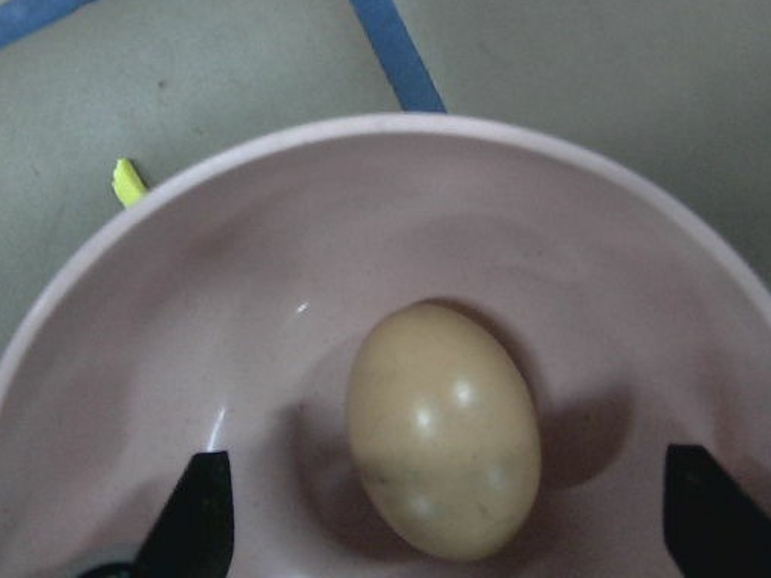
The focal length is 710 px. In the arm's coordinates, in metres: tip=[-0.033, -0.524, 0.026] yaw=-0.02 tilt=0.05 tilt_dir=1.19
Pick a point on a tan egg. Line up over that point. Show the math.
Tan egg: pixel (442, 430)
Spot straight below the gripper: (442, 467)
Error right in the image ≈ 0.000 m
Error up in the image ≈ 0.011 m
Image right, in the arm's axes = (cos(yaw), sin(yaw)) = (cos(-0.02), sin(-0.02)) = (1.000, -0.020)
Image up, in the arm's axes = (-sin(yaw), cos(yaw)) = (0.020, 1.000)
Move = error right * image right + error up * image up = 0.000 * (1.000, -0.020) + 0.011 * (0.020, 1.000) = (0.000, 0.011) m
Target = tip + move = (-0.033, -0.524) + (0.000, 0.011) = (-0.033, -0.513) m
Length of the move = sqrt(0.000^2 + 0.011^2) = 0.011 m
Lined up to begin with (within 0.02 m)? 0.011 < 0.02, so yes
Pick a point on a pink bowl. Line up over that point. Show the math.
Pink bowl: pixel (169, 303)
Spot straight below the gripper: (442, 467)
Error right in the image ≈ -0.060 m
Error up in the image ≈ 0.039 m
Image right, in the arm's axes = (cos(yaw), sin(yaw)) = (cos(-0.02), sin(-0.02)) = (1.000, -0.020)
Image up, in the arm's axes = (-sin(yaw), cos(yaw)) = (0.020, 1.000)
Move = error right * image right + error up * image up = -0.060 * (1.000, -0.020) + 0.039 * (0.020, 1.000) = (-0.059, 0.040) m
Target = tip + move = (-0.033, -0.524) + (-0.059, 0.040) = (-0.092, -0.484) m
Length of the move = sqrt((-0.059)^2 + 0.040^2) = 0.071 m
Lined up to begin with (within 0.02 m)? 0.071 >= 0.02, so no
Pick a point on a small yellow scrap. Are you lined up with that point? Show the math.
Small yellow scrap: pixel (124, 182)
Spot straight below the gripper: (442, 467)
Error right in the image ≈ -0.079 m
Error up in the image ≈ 0.065 m
Image right, in the arm's axes = (cos(yaw), sin(yaw)) = (cos(-0.02), sin(-0.02)) = (1.000, -0.020)
Image up, in the arm's axes = (-sin(yaw), cos(yaw)) = (0.020, 1.000)
Move = error right * image right + error up * image up = -0.079 * (1.000, -0.020) + 0.065 * (0.020, 1.000) = (-0.078, 0.067) m
Target = tip + move = (-0.033, -0.524) + (-0.078, 0.067) = (-0.111, -0.457) m
Length of the move = sqrt((-0.078)^2 + 0.067^2) = 0.103 m
Lined up (within 0.02 m)? 0.103 >= 0.02, so no
